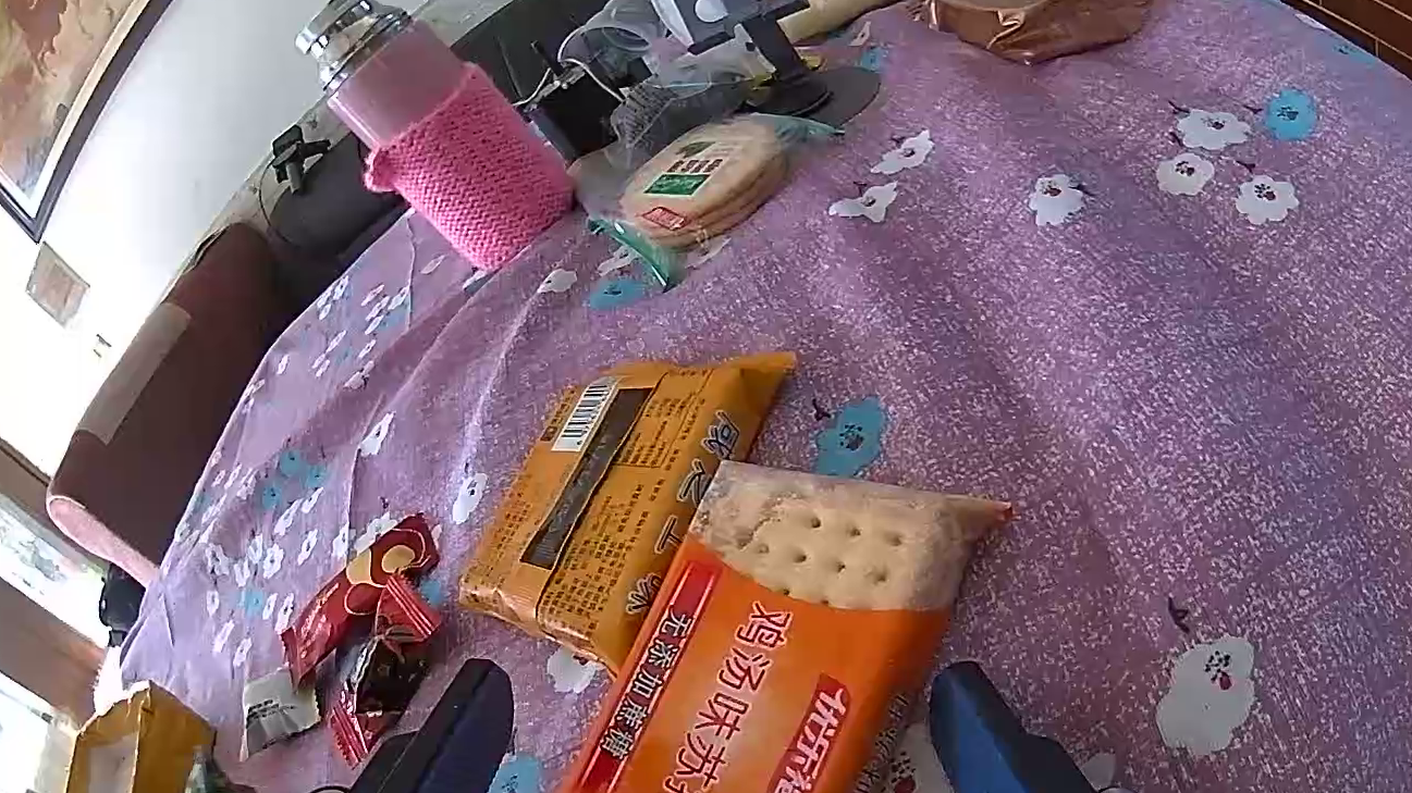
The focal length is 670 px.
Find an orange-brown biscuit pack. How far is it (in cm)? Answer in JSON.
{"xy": [613, 495], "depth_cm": 17.2}
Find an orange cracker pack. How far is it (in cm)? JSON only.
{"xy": [751, 745], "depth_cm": 11.6}
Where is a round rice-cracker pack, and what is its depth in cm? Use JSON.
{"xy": [711, 180], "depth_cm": 25.4}
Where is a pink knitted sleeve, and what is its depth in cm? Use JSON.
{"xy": [452, 148], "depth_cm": 29.2}
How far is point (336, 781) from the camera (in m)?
0.196
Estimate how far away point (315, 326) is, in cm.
56.6
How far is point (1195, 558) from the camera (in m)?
0.098
